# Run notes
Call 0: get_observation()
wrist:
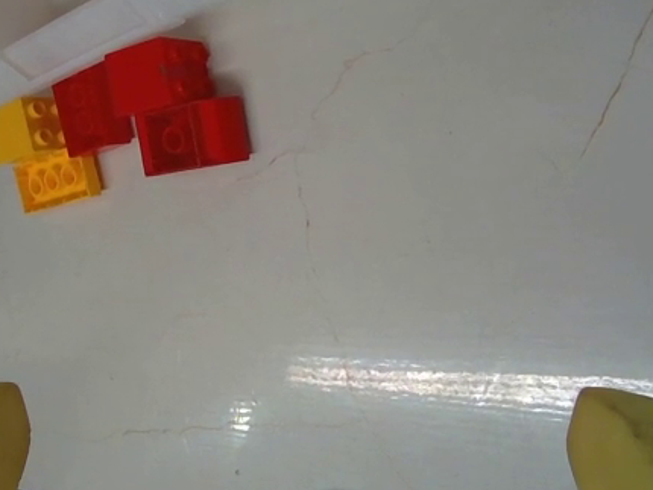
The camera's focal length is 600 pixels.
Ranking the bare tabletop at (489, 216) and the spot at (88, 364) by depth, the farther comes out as the spot at (88, 364).
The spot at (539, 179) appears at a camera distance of 23.4 cm.
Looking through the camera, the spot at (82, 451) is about 40.4 cm away.
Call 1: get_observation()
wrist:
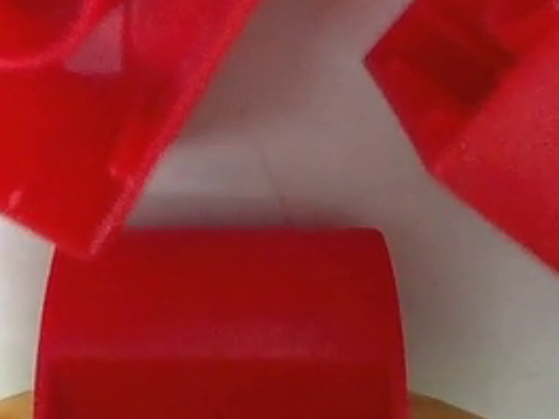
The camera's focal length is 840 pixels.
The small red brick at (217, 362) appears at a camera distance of 6.7 cm.
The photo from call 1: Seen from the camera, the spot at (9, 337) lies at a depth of 9.2 cm.
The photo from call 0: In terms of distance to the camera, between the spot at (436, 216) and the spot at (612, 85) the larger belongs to the spot at (436, 216).
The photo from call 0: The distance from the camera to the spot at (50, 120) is 32.9 cm.
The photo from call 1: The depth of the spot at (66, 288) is 7.1 cm.
